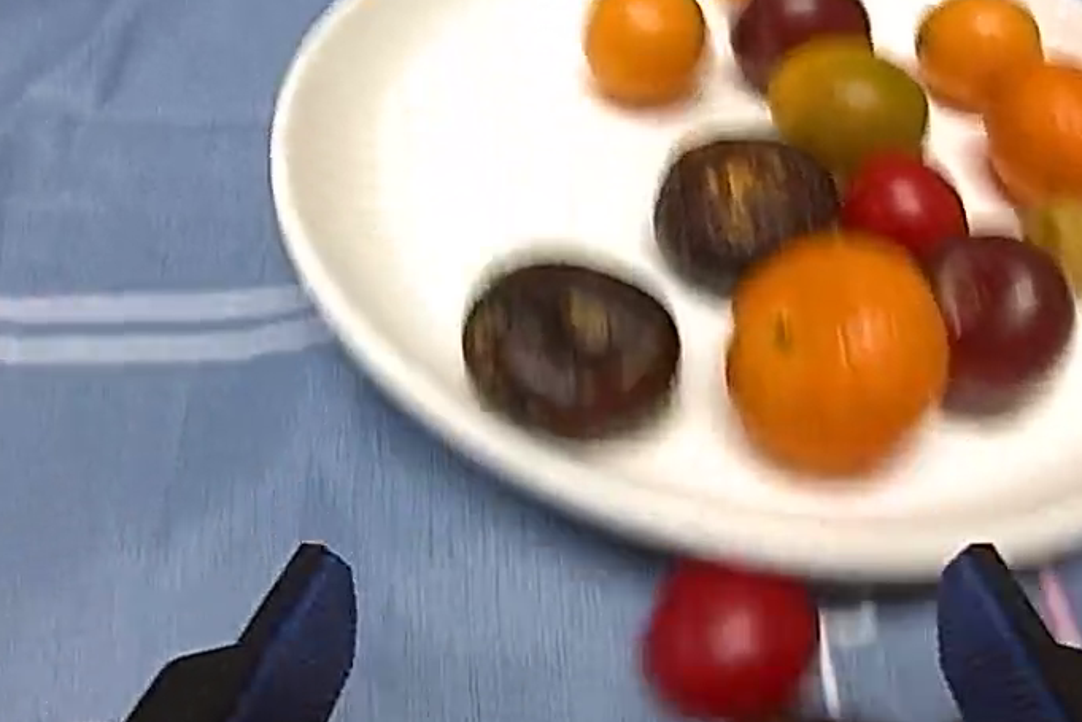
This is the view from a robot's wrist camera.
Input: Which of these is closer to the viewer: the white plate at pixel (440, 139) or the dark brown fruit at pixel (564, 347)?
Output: In the depth comparison of the white plate at pixel (440, 139) and the dark brown fruit at pixel (564, 347), the closer one is the dark brown fruit.
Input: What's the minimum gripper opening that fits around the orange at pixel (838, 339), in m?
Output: The width across the orange at pixel (838, 339) works out to 0.041 m.
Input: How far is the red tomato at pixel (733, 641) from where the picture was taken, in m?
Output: The distance between the lens and the red tomato at pixel (733, 641) is 0.152 m.
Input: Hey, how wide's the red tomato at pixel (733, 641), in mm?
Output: From the image, the width of the red tomato at pixel (733, 641) is estimated at 28 mm.
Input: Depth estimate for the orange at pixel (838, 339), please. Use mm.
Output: The distance between the lens and the orange at pixel (838, 339) is 171 mm.
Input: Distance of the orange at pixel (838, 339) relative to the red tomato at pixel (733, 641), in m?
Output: The actual distance between the red tomato at pixel (733, 641) and the orange at pixel (838, 339) is close to 0.056 m.
